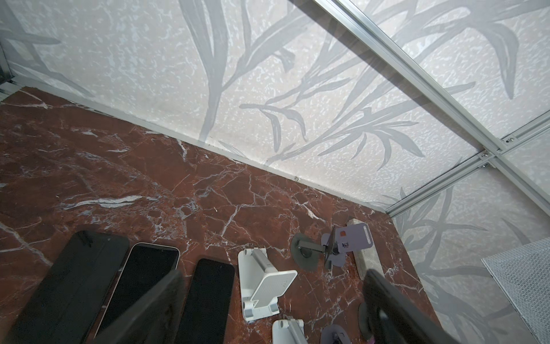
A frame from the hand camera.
<question>How far forward, along the gripper's axis, is the white stand at (266, 282) from the tips of the jaws?</question>
<answer>around 13.0 centimetres</answer>
<question>Give the end-effector-frame move to the dark phone at (203, 321), all three parts.</question>
<answer>10.8 centimetres left / 23.9 centimetres down / 10.3 centimetres forward</answer>
<question>Sideways distance, fingertips to the white stand at (266, 282)?</question>
<answer>1.1 centimetres left</answer>
<question>In the image, to point at the white stand at (266, 282), up or down for the end effector?</question>
<answer>down</answer>
